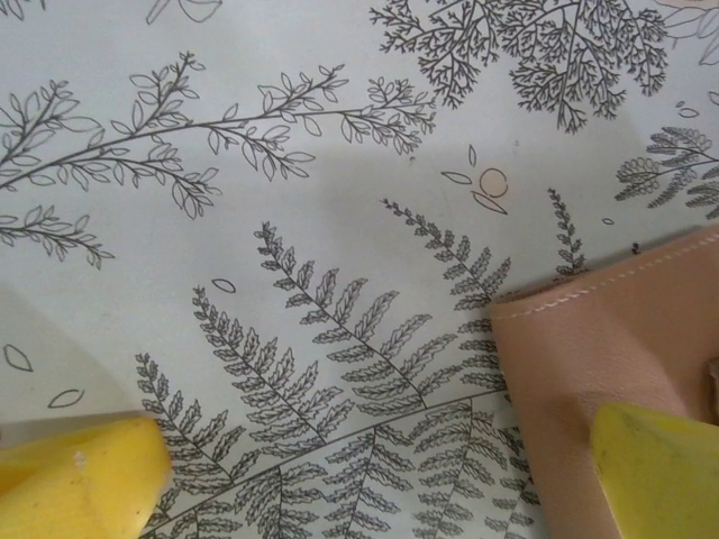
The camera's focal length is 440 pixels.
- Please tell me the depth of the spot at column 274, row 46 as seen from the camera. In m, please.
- Approximately 0.098 m.
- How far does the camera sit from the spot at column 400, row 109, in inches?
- Approximately 4.1 in.
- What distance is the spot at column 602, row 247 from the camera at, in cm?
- Approximately 11.3 cm.
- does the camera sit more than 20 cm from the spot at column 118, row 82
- Nope.
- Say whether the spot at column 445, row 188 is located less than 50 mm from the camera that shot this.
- Nope.
